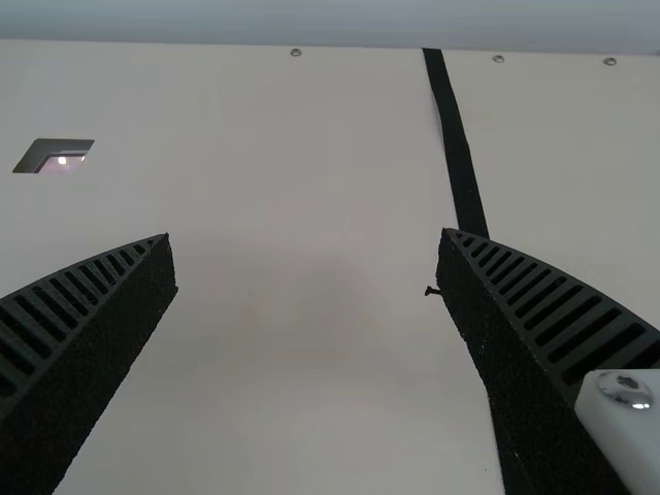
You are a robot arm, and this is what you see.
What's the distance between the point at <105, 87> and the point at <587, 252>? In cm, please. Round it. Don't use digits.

Fifty-three centimetres.

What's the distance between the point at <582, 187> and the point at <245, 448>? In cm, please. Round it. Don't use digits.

Thirty-six centimetres.

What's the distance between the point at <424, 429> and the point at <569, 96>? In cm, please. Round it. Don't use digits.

Forty-two centimetres.

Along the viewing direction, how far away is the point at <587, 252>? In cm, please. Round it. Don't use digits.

Thirty-three centimetres.

